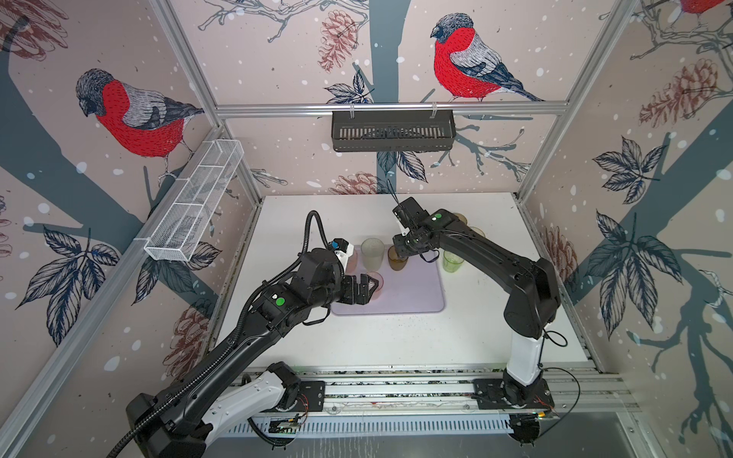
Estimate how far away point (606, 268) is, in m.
0.80
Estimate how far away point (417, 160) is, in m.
1.14
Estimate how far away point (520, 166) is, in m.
1.16
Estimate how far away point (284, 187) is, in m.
1.23
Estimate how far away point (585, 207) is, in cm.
88.0
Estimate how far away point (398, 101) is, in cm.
96.0
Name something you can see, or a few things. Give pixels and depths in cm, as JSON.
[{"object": "black hanging wire basket", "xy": [351, 133], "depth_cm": 94.7}, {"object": "white wire mesh shelf", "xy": [175, 236], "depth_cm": 71.0}, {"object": "aluminium frame top rail", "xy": [220, 106], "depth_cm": 93.7}]
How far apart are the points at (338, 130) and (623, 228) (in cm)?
87.9
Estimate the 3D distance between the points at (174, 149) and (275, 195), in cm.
48.1
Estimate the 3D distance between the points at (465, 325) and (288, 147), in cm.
89.7
